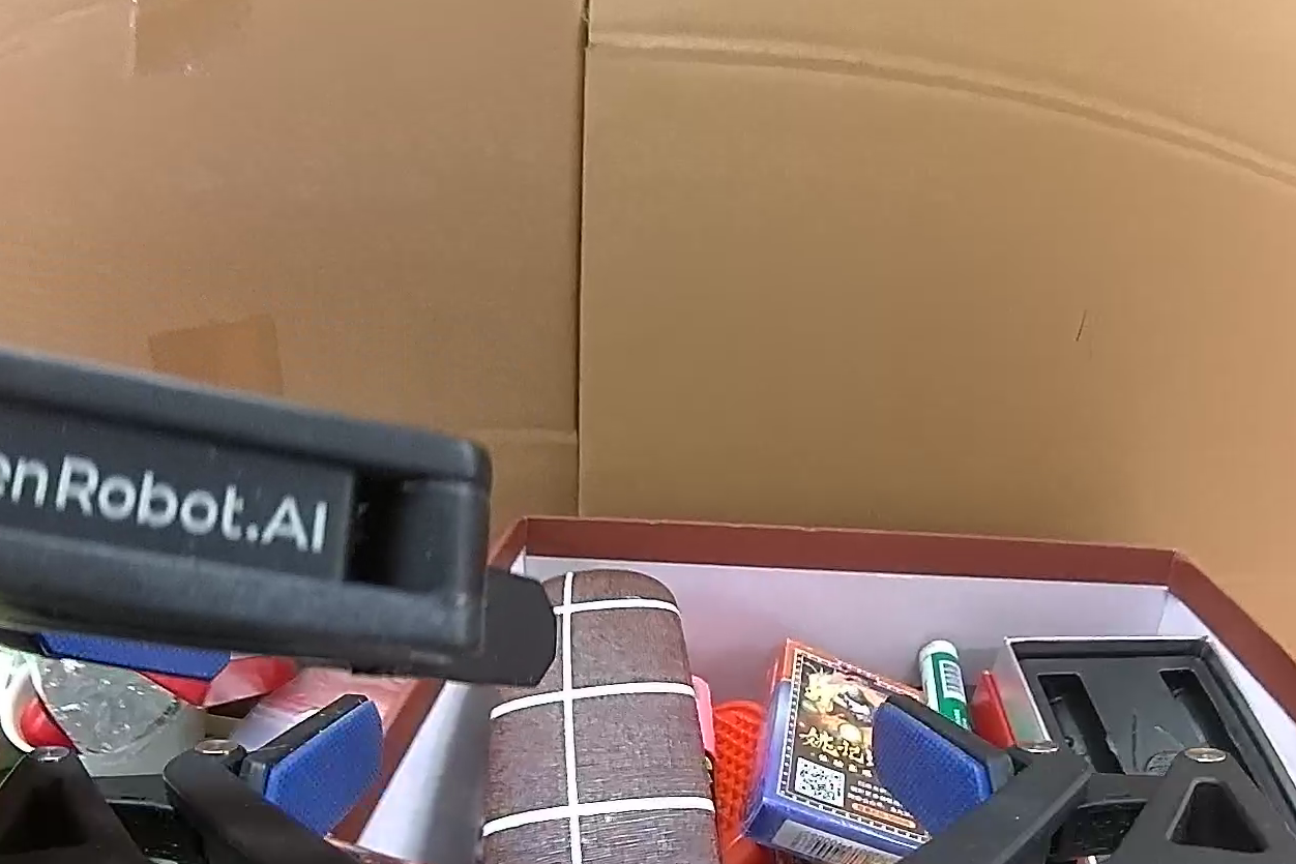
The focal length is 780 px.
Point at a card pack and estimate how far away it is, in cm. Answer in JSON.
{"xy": [828, 756], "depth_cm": 23.0}
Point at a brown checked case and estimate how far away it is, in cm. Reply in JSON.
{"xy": [600, 746], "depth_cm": 20.1}
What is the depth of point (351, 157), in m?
0.274
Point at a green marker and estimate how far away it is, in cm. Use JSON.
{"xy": [947, 679], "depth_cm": 27.4}
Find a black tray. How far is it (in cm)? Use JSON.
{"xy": [1128, 705], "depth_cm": 21.8}
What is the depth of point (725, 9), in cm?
25.1
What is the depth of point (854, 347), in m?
0.294
